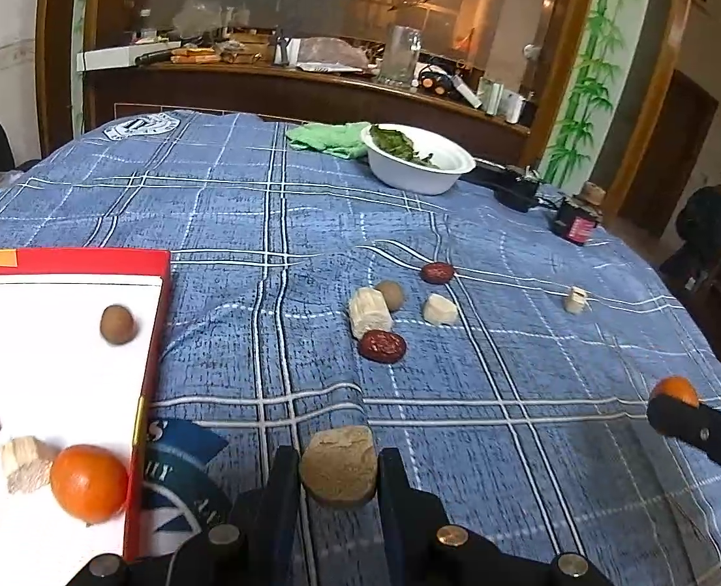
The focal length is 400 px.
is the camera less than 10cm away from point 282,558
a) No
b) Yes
b
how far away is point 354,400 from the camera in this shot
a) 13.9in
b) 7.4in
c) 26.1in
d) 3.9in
b
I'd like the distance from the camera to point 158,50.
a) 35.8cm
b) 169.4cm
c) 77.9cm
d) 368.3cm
c
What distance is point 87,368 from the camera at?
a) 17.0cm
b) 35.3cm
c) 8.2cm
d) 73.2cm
a
